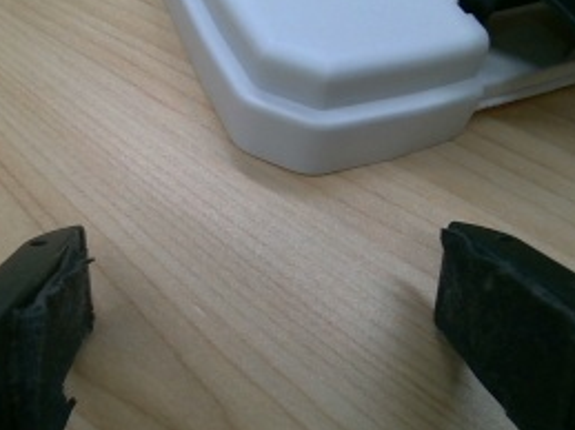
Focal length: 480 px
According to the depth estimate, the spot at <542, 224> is 12.8 centimeters from the camera.
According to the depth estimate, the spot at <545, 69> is 13.3 centimeters from the camera.
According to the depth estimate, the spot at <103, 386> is 9.4 centimeters from the camera.
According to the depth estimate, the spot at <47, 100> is 12.8 centimeters from the camera.
